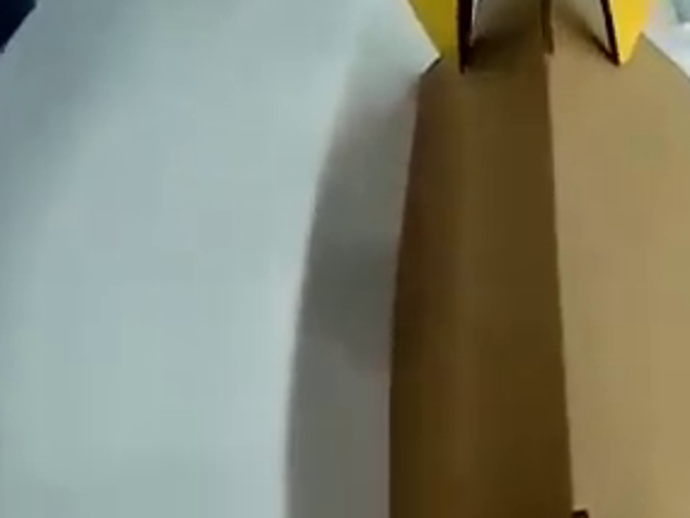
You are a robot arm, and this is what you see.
Of point x=432, y=71 and point x=216, y=490, nearest the camera position is point x=216, y=490.
Between point x=582, y=175 and point x=381, y=44, the nearer to the camera turns out to be point x=582, y=175.
From point x=432, y=71 to point x=509, y=403 it is 18.8 cm.
The straight-line distance between point x=216, y=490 and point x=582, y=175 is 14.5 cm.
Given point x=509, y=403 and point x=374, y=490, the farther one from the lens is point x=374, y=490.
Between point x=282, y=473 and point x=381, y=44, the distance is 21.8 cm.
The distance from the camera to point x=282, y=473 comes out to 15.8 cm.
